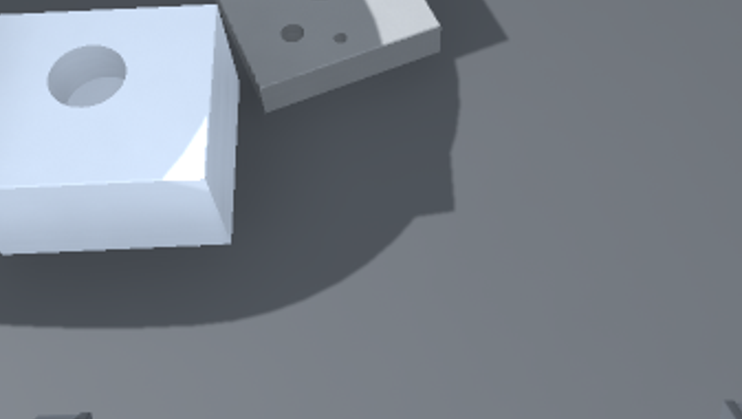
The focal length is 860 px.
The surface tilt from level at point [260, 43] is 0 deg.
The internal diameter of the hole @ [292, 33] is 0.01 m.
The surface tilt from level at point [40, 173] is 1 deg.
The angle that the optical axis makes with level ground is 58 deg.
